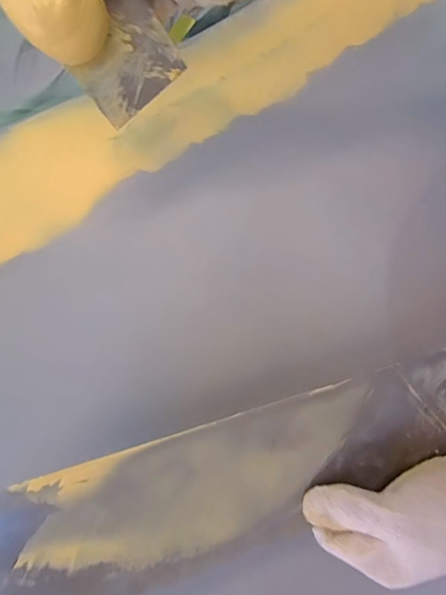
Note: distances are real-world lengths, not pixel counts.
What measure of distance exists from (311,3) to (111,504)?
18.32 inches

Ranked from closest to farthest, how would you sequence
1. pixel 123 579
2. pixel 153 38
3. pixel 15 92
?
pixel 123 579 < pixel 153 38 < pixel 15 92

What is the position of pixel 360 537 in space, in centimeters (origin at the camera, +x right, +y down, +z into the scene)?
(8.8, 15.2, 26.8)

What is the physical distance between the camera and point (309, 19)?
409 mm

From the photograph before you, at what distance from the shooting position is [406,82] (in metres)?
0.402

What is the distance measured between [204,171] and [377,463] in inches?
11.23

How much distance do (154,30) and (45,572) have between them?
36.2 cm

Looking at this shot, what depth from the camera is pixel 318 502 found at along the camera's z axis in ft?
0.902

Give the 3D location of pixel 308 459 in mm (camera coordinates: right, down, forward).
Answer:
(58, 108, 284)

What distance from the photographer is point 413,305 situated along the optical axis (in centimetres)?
39.5

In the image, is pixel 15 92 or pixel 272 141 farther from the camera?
pixel 15 92

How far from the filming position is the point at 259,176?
1.320 ft

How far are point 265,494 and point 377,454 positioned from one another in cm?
8.4

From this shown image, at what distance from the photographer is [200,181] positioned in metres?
0.396

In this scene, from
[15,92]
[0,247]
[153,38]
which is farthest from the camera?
[15,92]

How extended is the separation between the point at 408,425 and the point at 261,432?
0.110 meters

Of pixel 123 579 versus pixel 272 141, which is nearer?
pixel 123 579

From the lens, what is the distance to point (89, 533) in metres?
0.261

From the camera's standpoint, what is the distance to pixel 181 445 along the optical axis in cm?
26.3

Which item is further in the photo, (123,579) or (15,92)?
(15,92)

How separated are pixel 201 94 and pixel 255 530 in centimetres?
37.2

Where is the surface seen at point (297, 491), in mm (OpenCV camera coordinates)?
(51, 131, 288)

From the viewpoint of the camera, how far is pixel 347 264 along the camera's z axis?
403 mm
